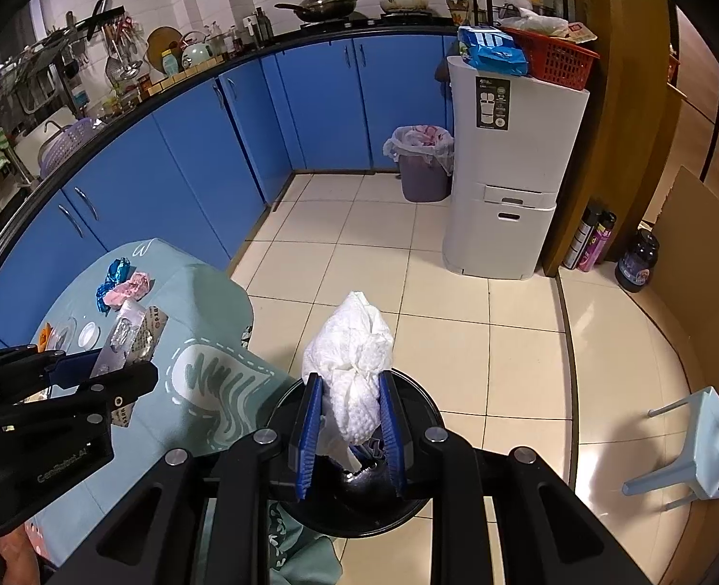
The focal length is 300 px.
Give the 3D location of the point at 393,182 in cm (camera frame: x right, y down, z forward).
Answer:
(17.2, -55.3, 140.7)

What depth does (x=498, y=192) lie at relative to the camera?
718 mm

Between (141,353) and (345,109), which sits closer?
(141,353)

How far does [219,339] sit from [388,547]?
2.148ft

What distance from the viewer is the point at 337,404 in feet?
0.351

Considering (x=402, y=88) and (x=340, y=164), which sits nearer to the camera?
(x=402, y=88)

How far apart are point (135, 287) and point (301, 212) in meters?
1.121

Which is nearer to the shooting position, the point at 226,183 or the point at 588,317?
the point at 588,317

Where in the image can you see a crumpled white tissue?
[352, 358]

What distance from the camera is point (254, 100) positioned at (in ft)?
3.473

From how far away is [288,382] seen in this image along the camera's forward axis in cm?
40.7

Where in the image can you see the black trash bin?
[417,497]

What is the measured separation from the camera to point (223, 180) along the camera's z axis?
101.3 centimetres

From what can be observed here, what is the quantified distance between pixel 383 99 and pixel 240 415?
1.318 meters

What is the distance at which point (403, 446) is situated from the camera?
2.73 inches

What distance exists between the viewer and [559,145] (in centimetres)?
54.6

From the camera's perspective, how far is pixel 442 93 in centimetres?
102.9

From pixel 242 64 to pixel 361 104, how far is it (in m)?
0.573

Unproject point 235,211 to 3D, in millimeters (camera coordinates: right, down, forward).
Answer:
(-514, -340, 1121)
